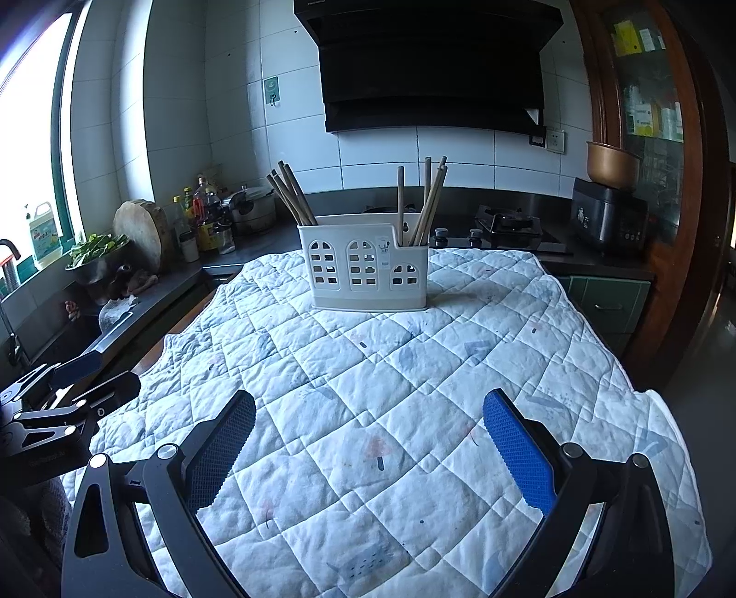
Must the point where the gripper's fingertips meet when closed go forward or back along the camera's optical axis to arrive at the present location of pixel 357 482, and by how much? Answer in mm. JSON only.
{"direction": "forward", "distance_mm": 84}

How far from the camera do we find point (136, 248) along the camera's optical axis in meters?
0.75

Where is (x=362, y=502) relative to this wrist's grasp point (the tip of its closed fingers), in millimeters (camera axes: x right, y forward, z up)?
(-4, 67, -119)

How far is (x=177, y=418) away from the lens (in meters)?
0.27

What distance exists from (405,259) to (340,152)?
0.91 meters

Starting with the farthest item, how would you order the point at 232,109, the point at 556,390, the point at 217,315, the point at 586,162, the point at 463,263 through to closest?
1. the point at 232,109
2. the point at 586,162
3. the point at 463,263
4. the point at 217,315
5. the point at 556,390

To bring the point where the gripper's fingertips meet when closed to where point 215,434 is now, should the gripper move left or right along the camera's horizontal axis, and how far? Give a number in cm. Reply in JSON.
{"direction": "left", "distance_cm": 4.7}

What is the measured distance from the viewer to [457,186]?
1071mm

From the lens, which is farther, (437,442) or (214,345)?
(214,345)

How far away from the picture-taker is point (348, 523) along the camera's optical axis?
0.586ft

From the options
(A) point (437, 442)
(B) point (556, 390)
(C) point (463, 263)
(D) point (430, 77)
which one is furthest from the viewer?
(D) point (430, 77)

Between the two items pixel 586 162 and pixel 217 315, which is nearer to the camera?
pixel 217 315

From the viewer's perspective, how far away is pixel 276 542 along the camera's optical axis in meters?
0.16

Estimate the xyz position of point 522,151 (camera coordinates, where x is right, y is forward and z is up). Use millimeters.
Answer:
(663, 927, 688)

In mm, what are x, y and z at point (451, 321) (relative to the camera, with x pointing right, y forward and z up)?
(127, 415, -12)

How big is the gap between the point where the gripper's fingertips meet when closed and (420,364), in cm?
22.1

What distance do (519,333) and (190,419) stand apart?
1.498 ft

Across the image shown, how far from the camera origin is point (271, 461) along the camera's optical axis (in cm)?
23.3

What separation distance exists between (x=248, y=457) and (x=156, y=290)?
738 mm

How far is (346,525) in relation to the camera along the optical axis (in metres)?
0.18

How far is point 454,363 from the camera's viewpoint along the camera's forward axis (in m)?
0.34

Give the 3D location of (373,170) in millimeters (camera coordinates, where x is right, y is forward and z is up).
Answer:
(29, 1090, 601)

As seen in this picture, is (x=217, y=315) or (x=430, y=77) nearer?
(x=217, y=315)

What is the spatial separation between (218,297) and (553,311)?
25.62 inches

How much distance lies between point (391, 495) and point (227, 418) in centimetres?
18.1

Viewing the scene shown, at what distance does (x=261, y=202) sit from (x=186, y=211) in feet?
1.03

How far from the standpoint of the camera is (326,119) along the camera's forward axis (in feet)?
3.06
